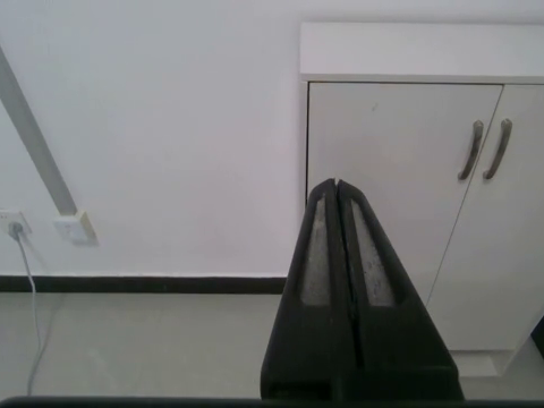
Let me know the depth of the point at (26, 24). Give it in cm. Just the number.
65.1
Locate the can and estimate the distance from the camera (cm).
Not visible.
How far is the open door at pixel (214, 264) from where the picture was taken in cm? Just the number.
Not in frame.
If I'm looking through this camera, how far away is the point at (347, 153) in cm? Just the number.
45.8
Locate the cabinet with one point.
(399, 170)
